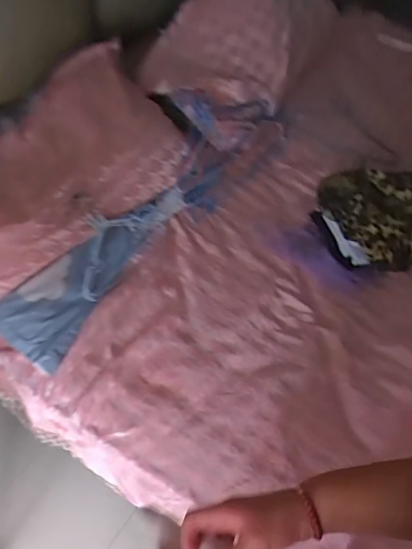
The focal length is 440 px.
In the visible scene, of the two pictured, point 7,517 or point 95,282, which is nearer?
point 95,282

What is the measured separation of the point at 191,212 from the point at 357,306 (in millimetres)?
473

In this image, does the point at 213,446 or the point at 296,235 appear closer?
the point at 213,446

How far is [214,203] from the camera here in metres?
1.242

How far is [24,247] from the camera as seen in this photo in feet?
2.991

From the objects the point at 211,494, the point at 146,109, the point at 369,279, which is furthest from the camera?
the point at 146,109

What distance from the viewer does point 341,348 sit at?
0.991m

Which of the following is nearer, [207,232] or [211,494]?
[211,494]

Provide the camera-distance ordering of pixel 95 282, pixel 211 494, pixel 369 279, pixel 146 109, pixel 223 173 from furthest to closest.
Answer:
pixel 223 173 → pixel 146 109 → pixel 369 279 → pixel 95 282 → pixel 211 494

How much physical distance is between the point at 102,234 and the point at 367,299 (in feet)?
2.071

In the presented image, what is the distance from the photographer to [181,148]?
1.257 meters

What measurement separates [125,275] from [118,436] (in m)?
0.385

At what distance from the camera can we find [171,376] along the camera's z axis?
908 mm

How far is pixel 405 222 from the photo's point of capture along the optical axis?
1069 millimetres

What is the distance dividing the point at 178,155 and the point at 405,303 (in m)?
0.675

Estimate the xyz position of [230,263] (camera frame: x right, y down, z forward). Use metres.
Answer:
(0.056, -0.018, 1.102)

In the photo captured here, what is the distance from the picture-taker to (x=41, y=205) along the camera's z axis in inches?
38.96

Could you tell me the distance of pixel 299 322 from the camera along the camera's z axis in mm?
1023

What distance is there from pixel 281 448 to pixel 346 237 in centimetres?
49.8

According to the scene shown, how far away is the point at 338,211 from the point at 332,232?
12.6cm

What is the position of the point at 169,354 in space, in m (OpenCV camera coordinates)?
(-0.079, 0.174, 0.933)

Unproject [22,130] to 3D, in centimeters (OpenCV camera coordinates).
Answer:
(-44.0, -33.4, 110.8)

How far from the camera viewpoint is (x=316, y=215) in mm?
1219
